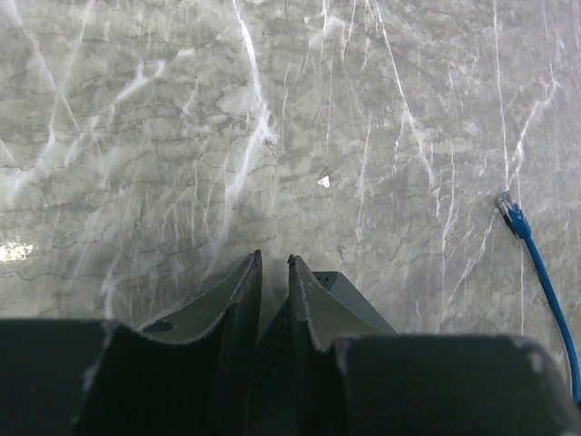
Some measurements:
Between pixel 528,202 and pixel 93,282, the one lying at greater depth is pixel 528,202.
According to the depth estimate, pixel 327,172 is 187 millimetres from the camera.
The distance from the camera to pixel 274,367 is 145 millimetres.
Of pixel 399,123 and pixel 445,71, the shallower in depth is pixel 399,123.
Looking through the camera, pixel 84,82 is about 129 millimetres away.
